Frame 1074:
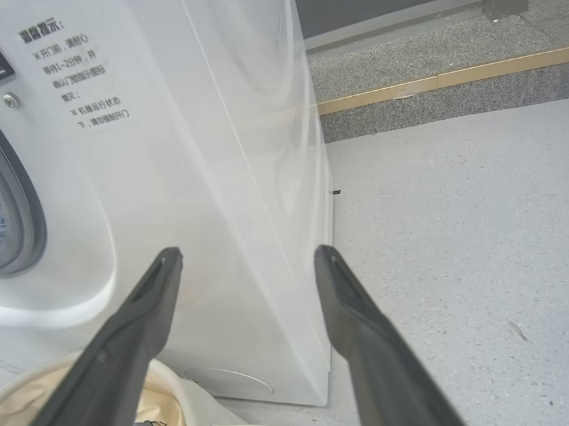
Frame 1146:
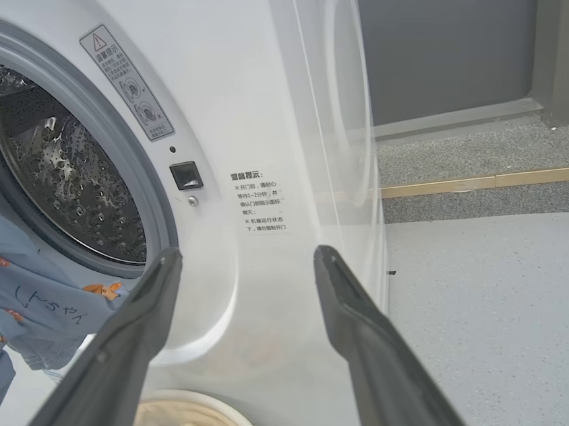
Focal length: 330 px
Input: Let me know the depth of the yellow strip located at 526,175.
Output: 0.823 meters.
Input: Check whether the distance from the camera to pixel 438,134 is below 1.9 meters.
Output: Yes.
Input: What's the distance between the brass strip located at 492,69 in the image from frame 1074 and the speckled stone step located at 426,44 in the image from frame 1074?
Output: 0.192 meters.
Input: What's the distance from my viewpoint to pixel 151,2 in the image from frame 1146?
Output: 0.174 meters.
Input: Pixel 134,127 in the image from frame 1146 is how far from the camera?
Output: 0.243 meters.
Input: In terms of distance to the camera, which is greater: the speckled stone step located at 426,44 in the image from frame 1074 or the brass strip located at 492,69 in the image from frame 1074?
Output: The speckled stone step.
